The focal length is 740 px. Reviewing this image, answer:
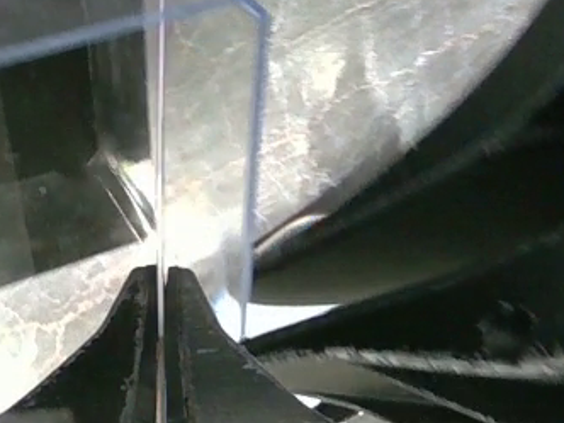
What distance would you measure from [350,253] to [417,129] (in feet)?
0.43

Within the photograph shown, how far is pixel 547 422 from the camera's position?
135 mm

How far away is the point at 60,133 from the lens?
7.34 inches

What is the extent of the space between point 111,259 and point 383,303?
0.12 meters

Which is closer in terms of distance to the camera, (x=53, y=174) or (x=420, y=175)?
(x=420, y=175)

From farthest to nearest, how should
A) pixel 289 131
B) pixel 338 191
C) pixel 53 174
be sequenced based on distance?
1. pixel 338 191
2. pixel 289 131
3. pixel 53 174

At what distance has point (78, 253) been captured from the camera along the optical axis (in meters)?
0.22

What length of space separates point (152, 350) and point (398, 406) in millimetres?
66

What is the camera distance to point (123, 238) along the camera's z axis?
0.22 meters

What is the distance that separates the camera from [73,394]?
0.271ft

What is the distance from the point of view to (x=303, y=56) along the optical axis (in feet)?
0.73

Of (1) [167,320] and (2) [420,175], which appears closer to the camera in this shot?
(1) [167,320]

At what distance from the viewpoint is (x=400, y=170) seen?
0.474 feet

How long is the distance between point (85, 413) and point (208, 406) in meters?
0.01

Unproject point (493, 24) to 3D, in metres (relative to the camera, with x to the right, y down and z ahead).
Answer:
(0.071, -0.064, 0.261)

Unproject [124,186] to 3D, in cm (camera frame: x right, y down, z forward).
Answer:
(-4.6, -0.7, 21.0)

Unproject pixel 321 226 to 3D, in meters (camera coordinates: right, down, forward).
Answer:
(0.008, 0.003, 0.154)

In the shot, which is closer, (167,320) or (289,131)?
(167,320)

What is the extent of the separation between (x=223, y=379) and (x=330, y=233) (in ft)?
0.21

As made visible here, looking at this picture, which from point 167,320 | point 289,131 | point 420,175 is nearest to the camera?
point 167,320

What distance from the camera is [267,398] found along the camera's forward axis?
0.278ft

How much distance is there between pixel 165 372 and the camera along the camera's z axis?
0.318 feet

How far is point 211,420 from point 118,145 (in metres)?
0.14
